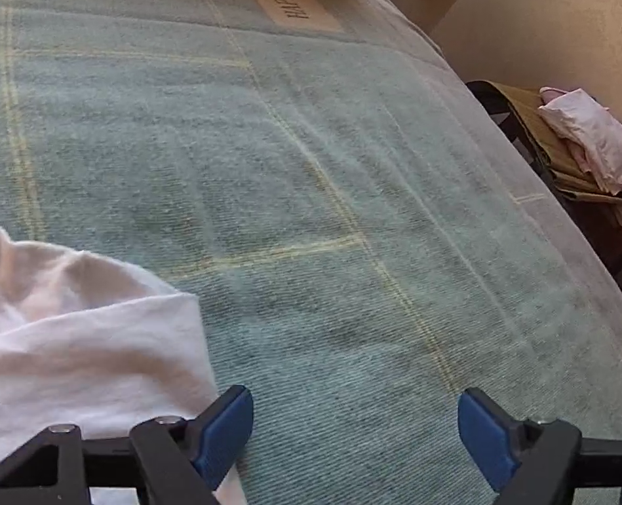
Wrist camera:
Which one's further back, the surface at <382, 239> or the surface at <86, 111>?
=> The surface at <382, 239>.
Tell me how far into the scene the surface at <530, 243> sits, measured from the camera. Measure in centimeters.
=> 34.9 cm.
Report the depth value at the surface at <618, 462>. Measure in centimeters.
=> 7.5 cm.
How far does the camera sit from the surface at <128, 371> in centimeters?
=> 14.5 cm.
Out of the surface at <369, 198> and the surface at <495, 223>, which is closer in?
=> The surface at <369, 198>.
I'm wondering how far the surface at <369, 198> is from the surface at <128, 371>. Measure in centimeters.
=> 17.9 cm.
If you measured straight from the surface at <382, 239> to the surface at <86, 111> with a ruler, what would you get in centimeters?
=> 17.0 cm.
